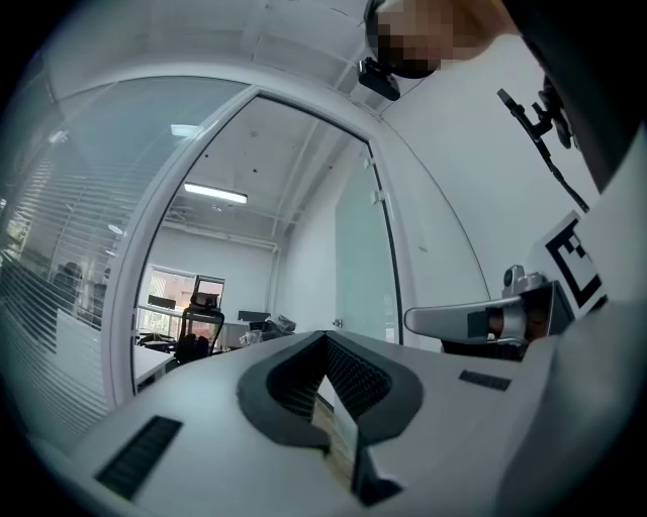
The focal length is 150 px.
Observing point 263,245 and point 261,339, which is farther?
point 263,245

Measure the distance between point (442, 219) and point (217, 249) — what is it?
4761 millimetres

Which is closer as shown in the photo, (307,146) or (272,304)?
(307,146)

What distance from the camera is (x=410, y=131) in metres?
1.006

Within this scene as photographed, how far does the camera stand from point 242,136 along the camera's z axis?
2045 millimetres

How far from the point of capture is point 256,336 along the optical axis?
6.691 ft

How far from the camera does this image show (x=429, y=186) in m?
0.852

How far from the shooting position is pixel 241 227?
4.148 metres

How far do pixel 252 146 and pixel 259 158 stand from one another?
0.266m

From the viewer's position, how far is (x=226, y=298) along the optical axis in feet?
11.714

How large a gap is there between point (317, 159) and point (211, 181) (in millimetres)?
2674

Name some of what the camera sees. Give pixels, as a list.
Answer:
- pale glass door [363, 274]

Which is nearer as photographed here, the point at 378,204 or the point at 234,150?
the point at 378,204

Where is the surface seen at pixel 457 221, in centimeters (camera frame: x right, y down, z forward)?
(73.5, -20.7, 67.4)

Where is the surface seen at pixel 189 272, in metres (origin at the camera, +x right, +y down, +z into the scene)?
(-3.588, 0.348, 3.304)

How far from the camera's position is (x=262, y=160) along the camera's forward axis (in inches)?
100.33

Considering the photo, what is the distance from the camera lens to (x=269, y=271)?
4.296 metres

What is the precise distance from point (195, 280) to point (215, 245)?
1.107 meters
